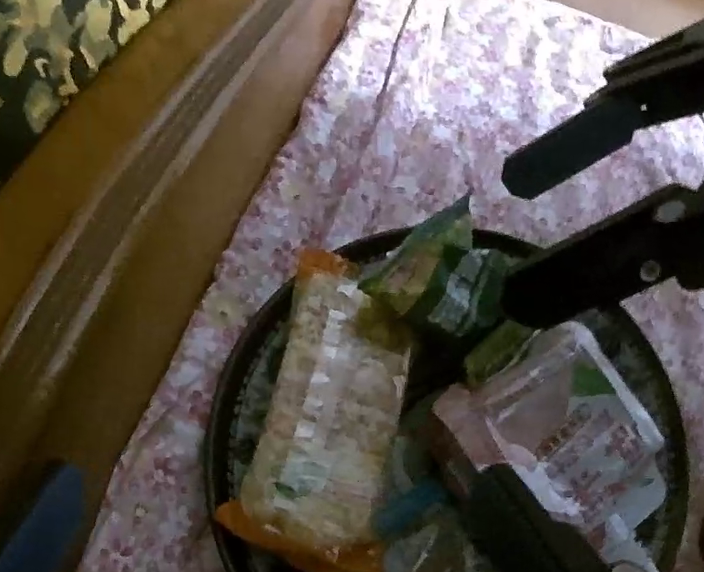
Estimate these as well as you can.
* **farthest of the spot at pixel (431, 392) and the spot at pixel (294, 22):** spot at pixel (294, 22)
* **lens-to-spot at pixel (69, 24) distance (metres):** 0.131
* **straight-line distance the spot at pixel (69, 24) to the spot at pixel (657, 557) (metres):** 0.270
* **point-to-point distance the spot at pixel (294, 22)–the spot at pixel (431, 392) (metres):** 0.161
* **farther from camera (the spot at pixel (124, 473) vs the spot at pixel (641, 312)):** spot at pixel (641, 312)
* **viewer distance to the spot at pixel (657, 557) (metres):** 0.140
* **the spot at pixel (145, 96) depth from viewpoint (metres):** 0.150
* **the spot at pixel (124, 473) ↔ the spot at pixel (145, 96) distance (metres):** 0.122
